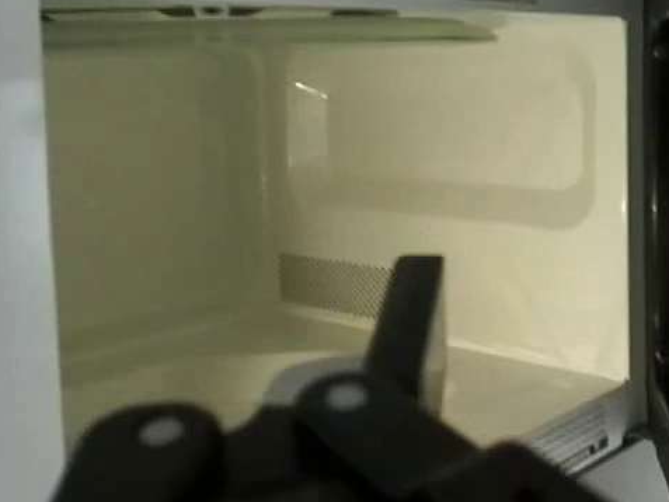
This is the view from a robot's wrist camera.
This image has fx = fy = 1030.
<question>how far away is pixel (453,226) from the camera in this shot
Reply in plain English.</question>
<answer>The distance from the camera to pixel (453,226) is 601 mm.</answer>
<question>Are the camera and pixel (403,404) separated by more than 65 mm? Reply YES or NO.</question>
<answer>YES</answer>
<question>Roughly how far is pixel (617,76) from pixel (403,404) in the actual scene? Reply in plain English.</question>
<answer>distance from pixel (617,76) to pixel (403,404) is roughly 423 mm</answer>
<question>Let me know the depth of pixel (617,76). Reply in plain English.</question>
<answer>Relative to the camera, pixel (617,76) sits at a depth of 501 mm.</answer>
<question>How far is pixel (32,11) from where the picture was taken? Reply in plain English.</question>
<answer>The camera is separated from pixel (32,11) by 290 mm.</answer>
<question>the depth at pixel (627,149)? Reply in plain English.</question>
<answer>The distance from the camera to pixel (627,149) is 502 mm.</answer>
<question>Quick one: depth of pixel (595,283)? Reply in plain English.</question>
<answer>The photo places pixel (595,283) at a depth of 530 mm.</answer>
